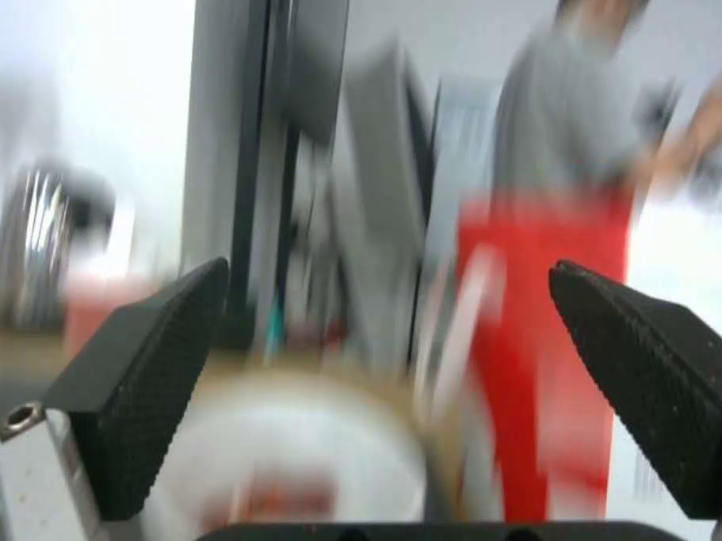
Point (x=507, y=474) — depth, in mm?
340 millimeters
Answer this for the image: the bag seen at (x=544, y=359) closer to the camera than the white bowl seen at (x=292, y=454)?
Yes
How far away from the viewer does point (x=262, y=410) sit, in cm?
42.8 centimeters
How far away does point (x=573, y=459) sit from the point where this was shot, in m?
0.281 meters
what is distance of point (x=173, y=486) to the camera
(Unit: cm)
33.0 centimeters
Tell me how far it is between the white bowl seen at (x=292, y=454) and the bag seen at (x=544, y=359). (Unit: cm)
27.8 centimeters
